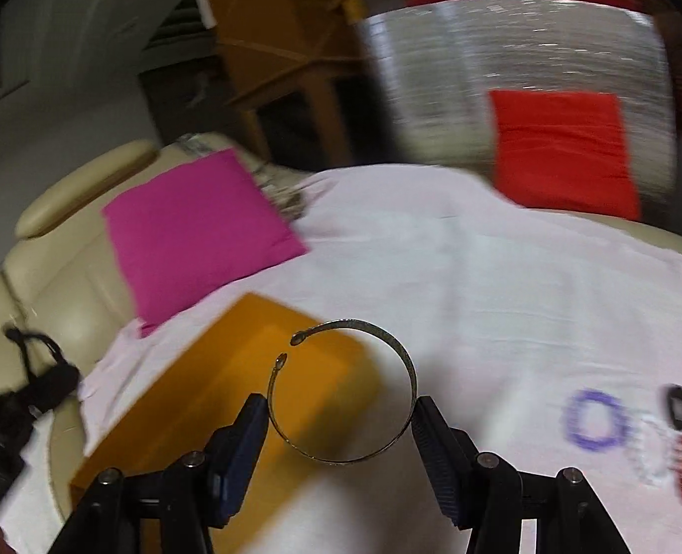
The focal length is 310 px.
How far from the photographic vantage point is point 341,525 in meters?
0.167

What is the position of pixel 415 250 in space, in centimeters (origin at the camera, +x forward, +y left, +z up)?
(49.3, -12.2, 4.5)

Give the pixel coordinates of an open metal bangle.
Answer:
[383, 347]

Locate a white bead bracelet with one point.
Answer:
(649, 466)

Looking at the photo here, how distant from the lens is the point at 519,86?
668 mm

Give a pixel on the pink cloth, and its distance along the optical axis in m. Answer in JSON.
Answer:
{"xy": [506, 276], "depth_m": 0.360}

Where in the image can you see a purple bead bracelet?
(575, 419)

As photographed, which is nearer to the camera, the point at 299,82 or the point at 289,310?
the point at 289,310

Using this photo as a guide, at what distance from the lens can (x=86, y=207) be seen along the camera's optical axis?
2.094 ft

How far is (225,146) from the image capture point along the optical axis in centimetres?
100.2

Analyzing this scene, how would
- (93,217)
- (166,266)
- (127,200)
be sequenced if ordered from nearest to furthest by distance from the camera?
(166,266), (127,200), (93,217)

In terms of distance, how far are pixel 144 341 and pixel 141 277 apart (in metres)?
0.126

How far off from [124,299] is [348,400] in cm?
61.1

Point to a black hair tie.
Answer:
[679,404]

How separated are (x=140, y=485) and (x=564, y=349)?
1.068ft

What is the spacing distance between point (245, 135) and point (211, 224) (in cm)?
68.6

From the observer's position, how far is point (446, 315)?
1.069ft

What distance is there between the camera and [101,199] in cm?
67.0

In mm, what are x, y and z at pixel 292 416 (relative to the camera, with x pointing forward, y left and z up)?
(262, 46, -130)

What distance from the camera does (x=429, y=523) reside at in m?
0.151

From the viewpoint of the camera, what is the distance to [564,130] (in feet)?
1.870

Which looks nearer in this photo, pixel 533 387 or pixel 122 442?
pixel 533 387

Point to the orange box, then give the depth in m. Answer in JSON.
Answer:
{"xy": [252, 362], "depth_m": 0.342}
